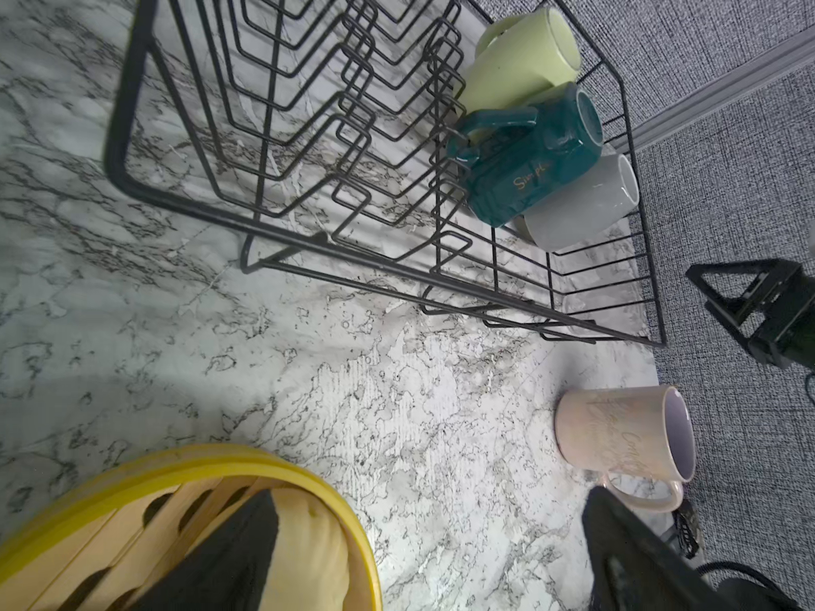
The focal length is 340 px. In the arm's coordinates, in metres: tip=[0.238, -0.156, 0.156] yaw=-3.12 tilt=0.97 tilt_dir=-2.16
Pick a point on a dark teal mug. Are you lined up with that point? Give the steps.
Dark teal mug: pixel (540, 149)
Spot straight below the gripper: (302, 475)
Gap right in the picture ≈ 0.155 m
Gap up in the picture ≈ 0.220 m
Picture right, in the arm's axes = (cos(yaw), sin(yaw)) = (cos(-3.12), sin(-3.12)) = (-1.000, -0.022)
Picture up, in the arm's axes = (-sin(yaw), cos(yaw)) = (0.022, -1.000)
Move = gap right * picture right + gap up * picture up = 0.155 * (-1.000, -0.022) + 0.220 * (0.022, -1.000) = (-0.150, -0.223) m
Target = tip + move = (0.238, -0.156) + (-0.150, -0.223) = (0.088, -0.379) m
Distance to move = sqrt((-0.150)^2 + (-0.223)^2) = 0.269 m
Lined up (within 0.02 m)? 0.269 >= 0.02, so no
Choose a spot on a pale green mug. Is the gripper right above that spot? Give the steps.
Pale green mug: pixel (526, 54)
Spot straight below the gripper: (302, 475)
Gap right in the picture ≈ 0.147 m
Gap up in the picture ≈ 0.308 m
Picture right, in the arm's axes = (cos(yaw), sin(yaw)) = (cos(-3.12), sin(-3.12)) = (-1.000, -0.022)
Picture up, in the arm's axes = (-sin(yaw), cos(yaw)) = (0.022, -1.000)
Move = gap right * picture right + gap up * picture up = 0.147 * (-1.000, -0.022) + 0.308 * (0.022, -1.000) = (-0.140, -0.311) m
Target = tip + move = (0.238, -0.156) + (-0.140, -0.311) = (0.098, -0.467) m
Distance to move = sqrt((-0.140)^2 + (-0.311)^2) = 0.341 m
Lined up (within 0.02 m)? 0.341 >= 0.02, so no
